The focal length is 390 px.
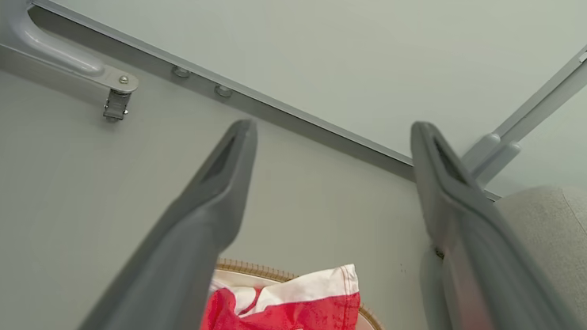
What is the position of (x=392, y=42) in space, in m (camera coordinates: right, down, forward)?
(0.187, -0.231, 0.693)

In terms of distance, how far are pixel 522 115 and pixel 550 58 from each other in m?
0.144

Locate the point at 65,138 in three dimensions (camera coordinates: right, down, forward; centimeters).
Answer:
(-35.7, -4.2, 62.5)

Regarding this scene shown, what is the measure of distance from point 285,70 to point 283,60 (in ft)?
0.077

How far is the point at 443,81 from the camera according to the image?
749 millimetres

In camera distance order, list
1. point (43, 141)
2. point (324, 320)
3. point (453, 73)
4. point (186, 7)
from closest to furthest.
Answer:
point (324, 320), point (43, 141), point (186, 7), point (453, 73)

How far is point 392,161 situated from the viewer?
3.294ft

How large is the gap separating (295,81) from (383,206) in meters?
0.348

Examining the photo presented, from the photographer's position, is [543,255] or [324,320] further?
[543,255]

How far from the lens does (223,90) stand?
85.4 cm

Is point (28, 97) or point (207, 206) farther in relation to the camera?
point (28, 97)

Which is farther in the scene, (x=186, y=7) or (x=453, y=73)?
(x=453, y=73)

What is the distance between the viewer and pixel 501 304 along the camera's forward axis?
6.1 cm

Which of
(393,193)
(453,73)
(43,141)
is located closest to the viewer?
(43,141)

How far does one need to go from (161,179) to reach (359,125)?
0.420 m

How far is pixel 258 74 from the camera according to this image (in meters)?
0.760

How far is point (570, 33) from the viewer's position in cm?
65.9

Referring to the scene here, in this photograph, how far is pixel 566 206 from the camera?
22.62 inches

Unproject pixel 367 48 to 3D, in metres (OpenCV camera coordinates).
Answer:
(0.143, -0.221, 0.705)

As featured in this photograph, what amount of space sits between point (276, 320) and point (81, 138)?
0.426 meters

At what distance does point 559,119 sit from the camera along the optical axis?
0.808m

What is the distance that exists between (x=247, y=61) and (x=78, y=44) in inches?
13.14

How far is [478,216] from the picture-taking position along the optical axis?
0.236ft
